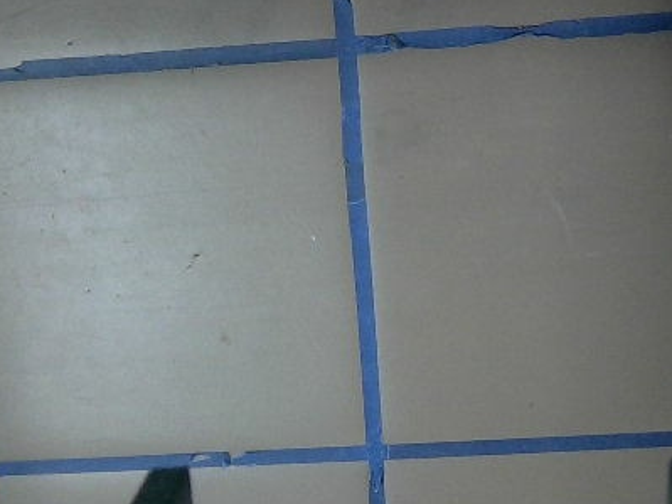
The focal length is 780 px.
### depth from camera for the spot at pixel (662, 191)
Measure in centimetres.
I'd estimate 42.1 centimetres.

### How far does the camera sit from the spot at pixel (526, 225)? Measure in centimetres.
About 43.3 centimetres.

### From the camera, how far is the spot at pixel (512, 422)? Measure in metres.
Depth: 0.471 metres.

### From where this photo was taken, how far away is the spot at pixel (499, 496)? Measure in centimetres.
It's roughly 48.7 centimetres from the lens.

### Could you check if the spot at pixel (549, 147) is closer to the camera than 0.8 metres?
yes

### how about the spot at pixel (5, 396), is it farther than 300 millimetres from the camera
yes

